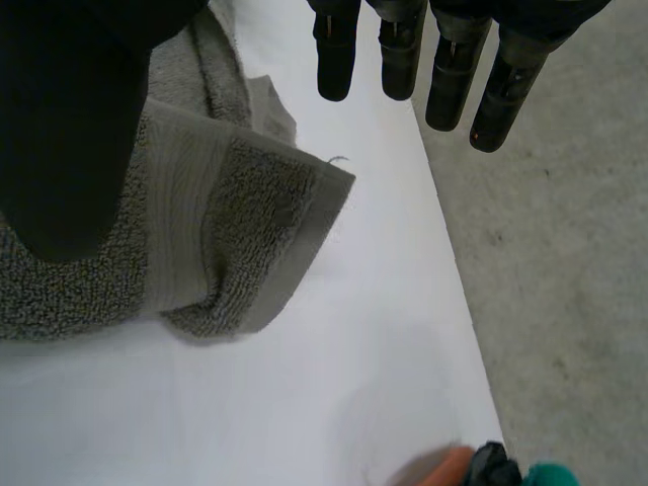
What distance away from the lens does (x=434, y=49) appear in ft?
2.32

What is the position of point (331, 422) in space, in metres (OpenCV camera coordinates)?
(0.008, 0.140, 0.305)

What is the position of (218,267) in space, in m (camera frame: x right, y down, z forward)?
(-0.055, 0.015, 0.216)

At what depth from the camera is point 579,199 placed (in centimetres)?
57.0

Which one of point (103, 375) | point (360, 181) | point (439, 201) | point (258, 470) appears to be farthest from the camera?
point (439, 201)

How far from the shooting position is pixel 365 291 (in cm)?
39.8

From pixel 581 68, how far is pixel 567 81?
2.3cm

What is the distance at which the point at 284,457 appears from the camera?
0.850 ft

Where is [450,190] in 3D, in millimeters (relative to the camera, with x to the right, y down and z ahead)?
(222, -84, 684)

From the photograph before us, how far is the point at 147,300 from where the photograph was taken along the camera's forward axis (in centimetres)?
19.1

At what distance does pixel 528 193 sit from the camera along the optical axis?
2.004ft

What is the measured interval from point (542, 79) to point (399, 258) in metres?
0.38

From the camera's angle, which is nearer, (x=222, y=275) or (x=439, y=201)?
(x=222, y=275)

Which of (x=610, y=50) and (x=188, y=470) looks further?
(x=610, y=50)

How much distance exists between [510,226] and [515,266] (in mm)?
64

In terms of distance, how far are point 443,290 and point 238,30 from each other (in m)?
0.43

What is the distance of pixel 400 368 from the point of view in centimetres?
41.1

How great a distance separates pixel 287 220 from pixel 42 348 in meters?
0.12

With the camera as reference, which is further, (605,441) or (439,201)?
(439,201)

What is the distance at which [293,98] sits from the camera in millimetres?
391

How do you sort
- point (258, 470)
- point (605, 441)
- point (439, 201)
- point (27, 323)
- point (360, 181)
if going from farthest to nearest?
1. point (439, 201)
2. point (605, 441)
3. point (360, 181)
4. point (258, 470)
5. point (27, 323)

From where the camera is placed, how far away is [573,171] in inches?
22.65

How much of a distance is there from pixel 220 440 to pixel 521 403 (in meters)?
0.54
